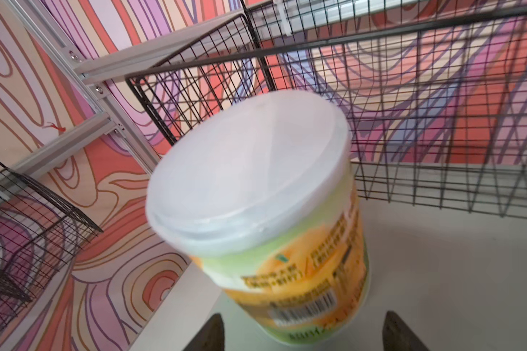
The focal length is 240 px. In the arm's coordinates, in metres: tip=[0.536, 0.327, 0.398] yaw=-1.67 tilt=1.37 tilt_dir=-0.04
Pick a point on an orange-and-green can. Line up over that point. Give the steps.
Orange-and-green can: at (266, 215)
Spot straight below the gripper: (296, 325)
Error right in the image ≈ 0.009 m, ignoring height (the point only appears left of the landing spot because of the viewpoint)
Error up in the image ≈ 0.002 m
Image right, in the arm's axes = (cos(yaw), sin(yaw)) = (cos(-1.67), sin(-1.67)) = (-0.099, -0.995)
Image up, in the arm's axes = (-sin(yaw), cos(yaw)) = (0.995, -0.099)
Move = error right × image right + error up × image up = 0.009 × (-0.099, -0.995) + 0.002 × (0.995, -0.099) = (0.001, -0.009) m
New position = tip + move = (0.536, 0.327) + (0.001, -0.009) = (0.537, 0.318) m
Length of the move = √(0.001² + (-0.009)²) = 0.009 m
Lined up already (within 0.02 m)? 0.009 < 0.02, so yes
